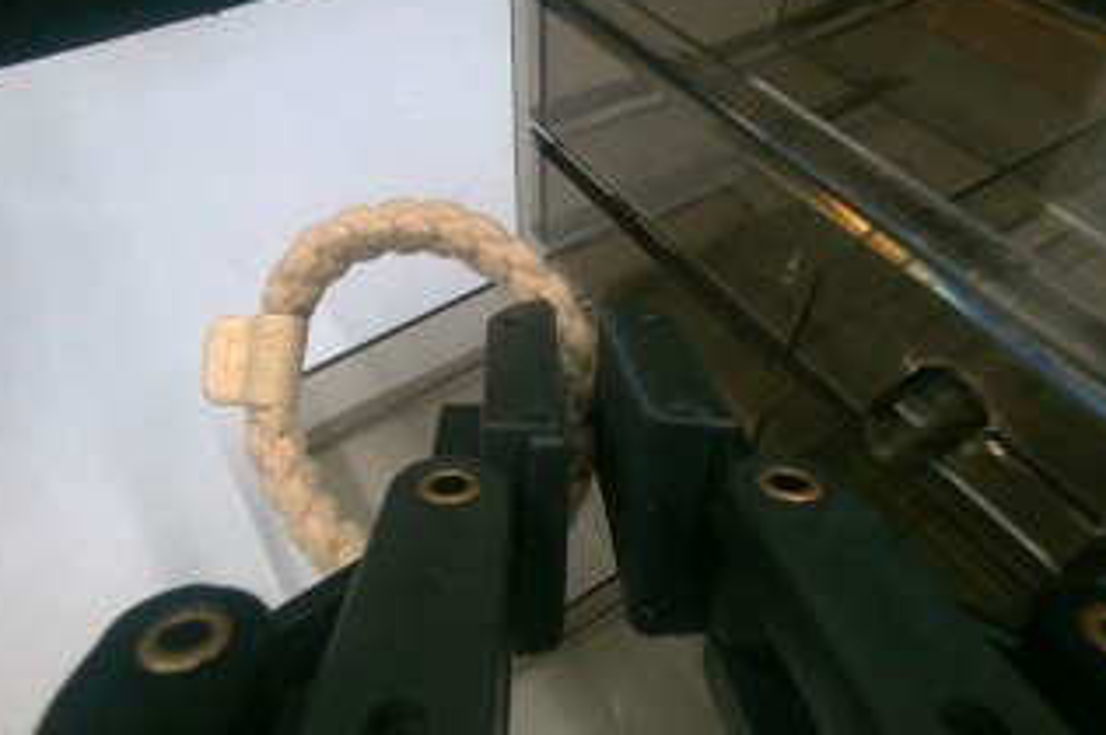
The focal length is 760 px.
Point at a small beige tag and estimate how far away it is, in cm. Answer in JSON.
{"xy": [260, 344], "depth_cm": 9.6}
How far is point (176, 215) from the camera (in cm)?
26.4
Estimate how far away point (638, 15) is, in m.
0.130
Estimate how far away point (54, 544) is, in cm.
18.2
